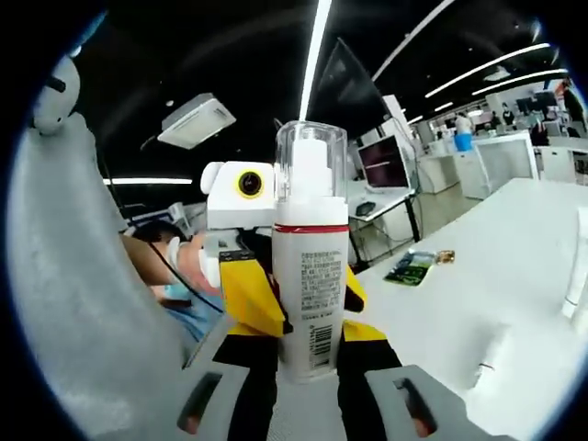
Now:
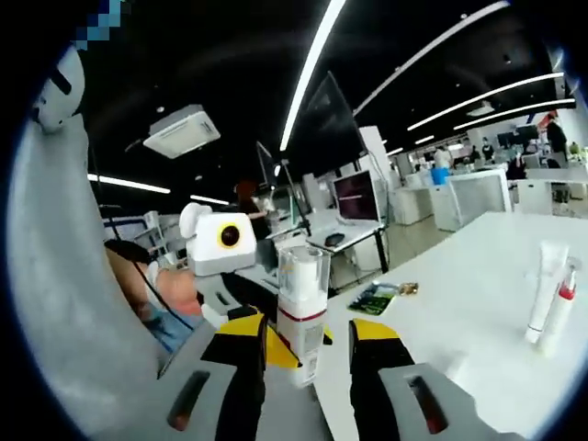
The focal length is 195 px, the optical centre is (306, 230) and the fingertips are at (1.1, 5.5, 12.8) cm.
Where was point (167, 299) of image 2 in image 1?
[187, 275]
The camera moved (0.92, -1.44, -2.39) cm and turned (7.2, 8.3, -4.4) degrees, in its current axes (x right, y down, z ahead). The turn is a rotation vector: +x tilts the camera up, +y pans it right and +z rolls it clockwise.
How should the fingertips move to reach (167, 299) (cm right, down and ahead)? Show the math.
Match in image 1: (187, 275)
Lens distortion: too large to triangulate
Estimated depth ≈ 20.6 cm
Right of the camera ≈ -19.2 cm
Down from the camera ≈ 9.5 cm
Offset = (right, down, depth) − fingertips = (-19.2, 9.5, 20.6) − (1.1, 5.5, 12.8) = (-20.3, 4.0, 7.8) cm
Between the fingers? no
